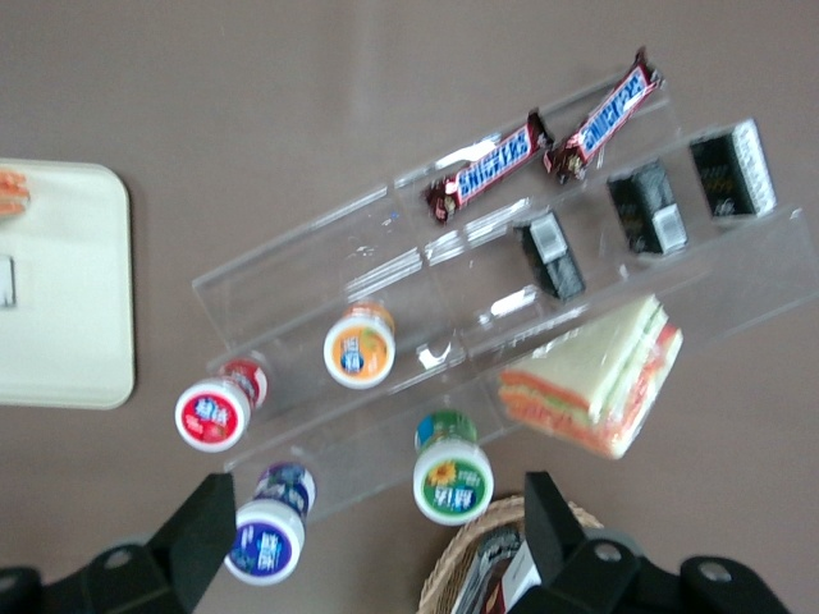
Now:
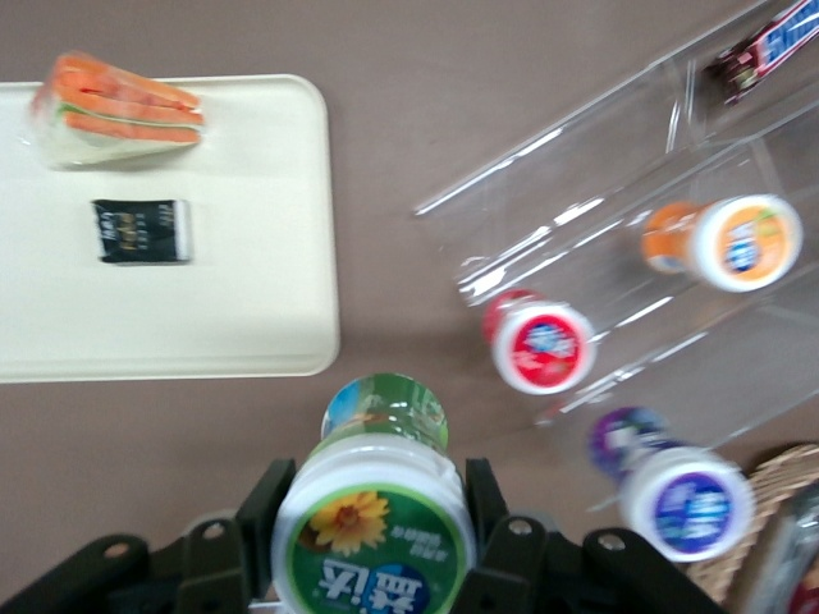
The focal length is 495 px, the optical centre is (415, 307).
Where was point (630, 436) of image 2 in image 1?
[265, 484]
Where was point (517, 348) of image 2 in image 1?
[188, 413]
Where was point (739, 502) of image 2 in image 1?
[290, 542]
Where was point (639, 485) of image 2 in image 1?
hidden
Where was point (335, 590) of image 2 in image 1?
out of view
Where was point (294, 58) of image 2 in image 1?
[106, 152]
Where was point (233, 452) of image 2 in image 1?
[46, 464]
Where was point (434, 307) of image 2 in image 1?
[215, 359]
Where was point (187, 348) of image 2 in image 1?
[9, 376]
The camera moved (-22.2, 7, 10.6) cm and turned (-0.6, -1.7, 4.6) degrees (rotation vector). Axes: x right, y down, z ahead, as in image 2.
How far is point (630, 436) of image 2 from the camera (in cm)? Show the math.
Match in image 1: (265, 484)
Lens distortion: small
With the camera's turn undone = (265, 484) rotated by (0.6, 1.7, -4.6) degrees = (296, 488)
Shift in x = 296 − 630 = -334 px
Pixels from centre = 296 − 415 = -119 px
Depth = (focal length × move right − pixels from centre × move ahead) ÷ shift = (495 × (-22.2) − (-119) × 10.6) ÷ (-334) = (-10989 − (-1261.4)) ÷ (-334) = -9727.6 ÷ (-334) = 29.1 cm
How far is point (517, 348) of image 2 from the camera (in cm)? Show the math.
Match in image 1: (188, 413)
Lens distortion: small
With the camera's turn undone = (188, 413) rotated by (0.6, 1.7, -4.6) degrees = (215, 423)
Shift in x = 215 − 517 = -302 px
Pixels from centre = 215 − 415 = -200 px
Depth = (focal length × move right − pixels from centre × move ahead) ÷ shift = (495 × (-22.2) − (-200) × 10.6) ÷ (-302) = (-10989 − (-2120)) ÷ (-302) = -8869 ÷ (-302) = 29.4 cm
